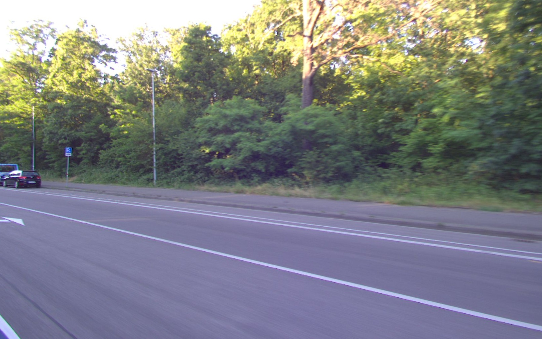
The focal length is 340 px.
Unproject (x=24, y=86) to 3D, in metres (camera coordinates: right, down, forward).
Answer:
(-28.86, -9.34, 37.47)

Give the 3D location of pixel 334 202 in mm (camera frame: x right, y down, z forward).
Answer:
(2682, 1364, 14604)

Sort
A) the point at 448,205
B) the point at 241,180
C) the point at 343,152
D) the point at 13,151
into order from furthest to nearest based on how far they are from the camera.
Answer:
1. the point at 13,151
2. the point at 241,180
3. the point at 343,152
4. the point at 448,205

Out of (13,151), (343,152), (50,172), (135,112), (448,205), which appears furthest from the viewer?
(13,151)

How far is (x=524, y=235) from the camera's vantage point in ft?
28.3

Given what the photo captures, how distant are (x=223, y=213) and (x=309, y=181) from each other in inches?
293

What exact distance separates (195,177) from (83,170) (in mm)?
18248

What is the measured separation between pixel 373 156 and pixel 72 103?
95.6ft

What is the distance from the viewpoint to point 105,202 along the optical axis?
15.9 meters

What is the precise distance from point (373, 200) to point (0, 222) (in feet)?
43.2

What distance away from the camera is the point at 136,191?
22.2 metres

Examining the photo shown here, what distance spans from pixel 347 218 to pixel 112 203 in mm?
10560

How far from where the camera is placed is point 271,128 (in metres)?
23.1

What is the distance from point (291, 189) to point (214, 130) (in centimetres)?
1034

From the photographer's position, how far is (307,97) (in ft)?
75.2

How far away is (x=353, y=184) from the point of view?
1758 cm

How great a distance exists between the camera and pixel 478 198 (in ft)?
41.5

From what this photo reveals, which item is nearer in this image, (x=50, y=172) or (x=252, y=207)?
(x=252, y=207)

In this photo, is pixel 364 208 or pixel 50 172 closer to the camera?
pixel 364 208

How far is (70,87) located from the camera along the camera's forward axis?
32.0 metres

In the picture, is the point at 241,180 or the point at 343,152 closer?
the point at 343,152

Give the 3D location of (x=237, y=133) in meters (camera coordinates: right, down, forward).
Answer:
(-2.57, -2.62, 25.07)

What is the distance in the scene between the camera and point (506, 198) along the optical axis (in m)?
13.1
